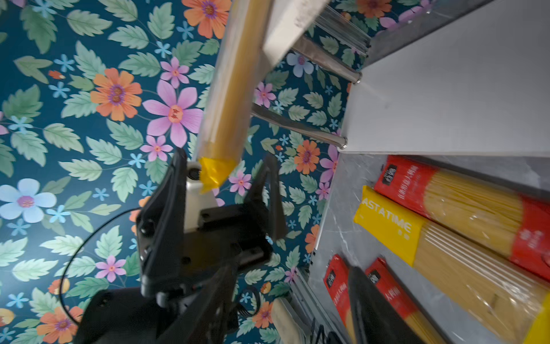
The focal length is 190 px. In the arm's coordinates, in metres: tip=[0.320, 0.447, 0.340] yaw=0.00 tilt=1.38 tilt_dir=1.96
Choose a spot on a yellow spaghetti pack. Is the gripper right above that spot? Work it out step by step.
Yellow spaghetti pack: at (501, 294)
Where the gripper would land: (522, 299)
Gap right in the picture ≈ -0.027 m
Gap up in the picture ≈ 0.008 m
Picture right, in the arm's axes = (cos(yaw), sin(yaw)) = (cos(0.00), sin(0.00)) = (1.000, 0.000)
Picture up, in the arm's axes = (-sin(yaw), cos(yaw)) = (0.000, 1.000)
Move = gap right * picture right + gap up * picture up = -0.027 * (1.000, 0.000) + 0.008 * (0.000, 1.000) = (-0.027, 0.008) m
Target = tip + move = (0.320, 0.447) + (-0.027, 0.008) = (0.293, 0.455) m
Length of the move = sqrt((-0.027)^2 + 0.008^2) = 0.028 m
Lined up (within 0.02 m)? 0.028 >= 0.02, so no
